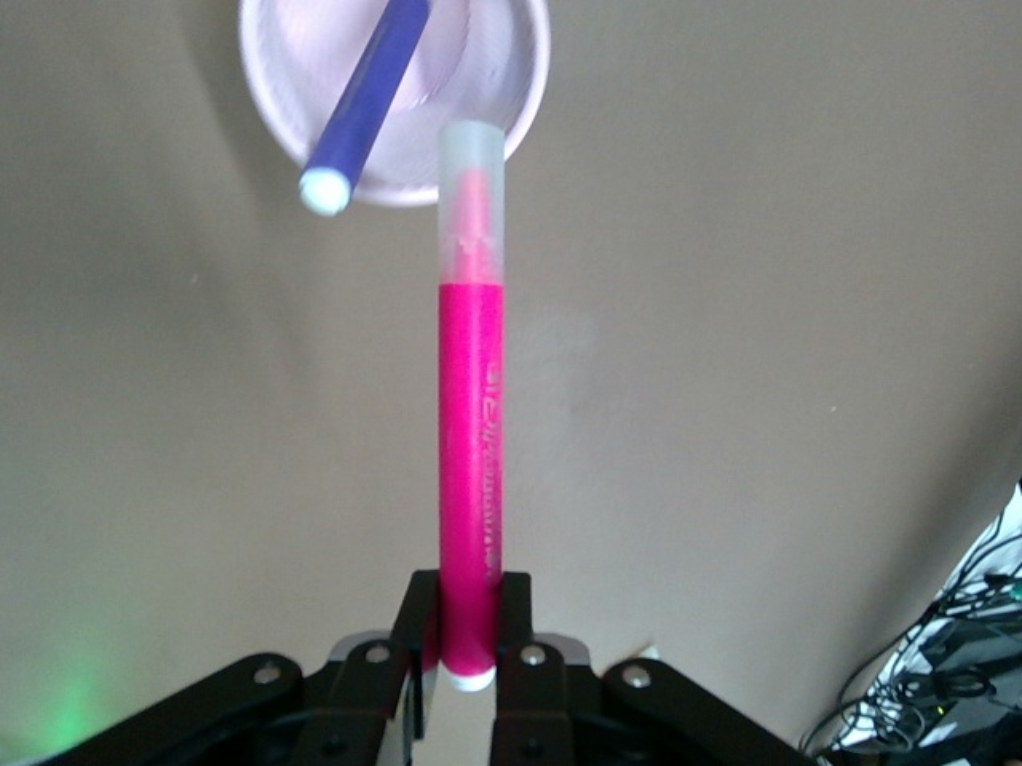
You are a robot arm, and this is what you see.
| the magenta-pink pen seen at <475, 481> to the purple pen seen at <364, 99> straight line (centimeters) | 13.3 |
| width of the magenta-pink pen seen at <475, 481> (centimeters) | 1.4 |
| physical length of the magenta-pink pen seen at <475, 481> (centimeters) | 12.8 |
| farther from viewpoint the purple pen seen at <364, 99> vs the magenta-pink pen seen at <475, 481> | purple pen |
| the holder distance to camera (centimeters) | 21.3 |
